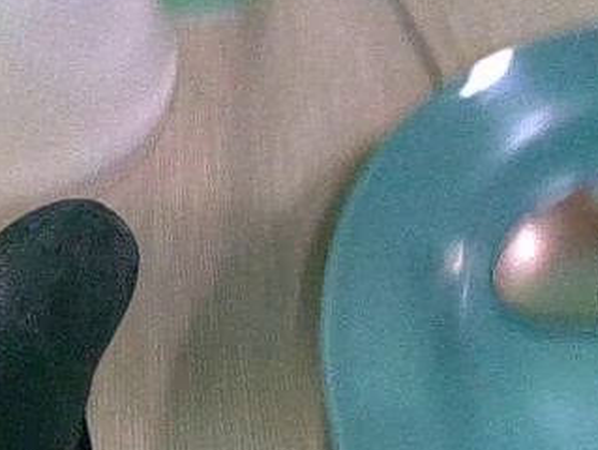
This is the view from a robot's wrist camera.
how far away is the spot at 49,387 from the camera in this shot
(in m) 0.075 m
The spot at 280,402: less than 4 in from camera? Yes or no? no
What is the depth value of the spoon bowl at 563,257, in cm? 19.9 cm
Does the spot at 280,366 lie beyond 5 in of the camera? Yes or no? yes
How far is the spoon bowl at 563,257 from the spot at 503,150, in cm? 3.3 cm
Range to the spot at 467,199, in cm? 20.2 cm
